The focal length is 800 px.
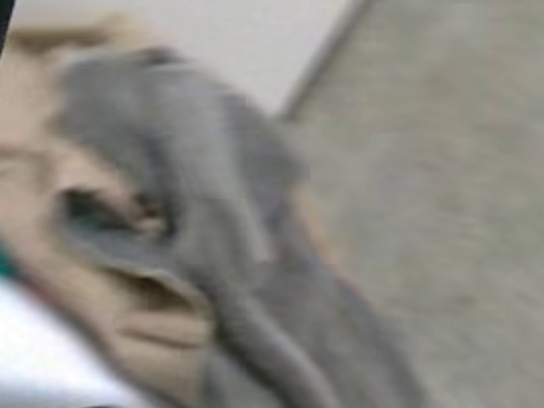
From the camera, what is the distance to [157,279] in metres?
0.47

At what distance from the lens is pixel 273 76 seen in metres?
0.98

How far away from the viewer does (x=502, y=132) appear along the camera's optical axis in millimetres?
796

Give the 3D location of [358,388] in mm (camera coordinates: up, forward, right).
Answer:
(-127, 542, 60)

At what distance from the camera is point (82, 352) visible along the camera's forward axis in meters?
0.48

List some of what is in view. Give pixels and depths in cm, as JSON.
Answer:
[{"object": "beige garment", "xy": [31, 195], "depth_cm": 50.0}, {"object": "grey cloth", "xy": [256, 295], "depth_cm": 51.1}]

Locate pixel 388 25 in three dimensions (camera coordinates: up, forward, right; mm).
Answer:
(212, 948, 140)

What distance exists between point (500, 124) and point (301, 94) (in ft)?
0.96

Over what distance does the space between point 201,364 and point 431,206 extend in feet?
1.45

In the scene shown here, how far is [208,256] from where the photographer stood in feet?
1.62

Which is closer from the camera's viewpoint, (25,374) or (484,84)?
(25,374)

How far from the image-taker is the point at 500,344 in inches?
28.90

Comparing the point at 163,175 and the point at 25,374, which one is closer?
the point at 25,374

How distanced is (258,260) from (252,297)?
2.5 cm

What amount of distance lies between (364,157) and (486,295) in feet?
0.77

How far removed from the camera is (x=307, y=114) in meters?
1.00

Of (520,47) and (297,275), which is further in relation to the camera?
(520,47)

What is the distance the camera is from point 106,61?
24.28 inches
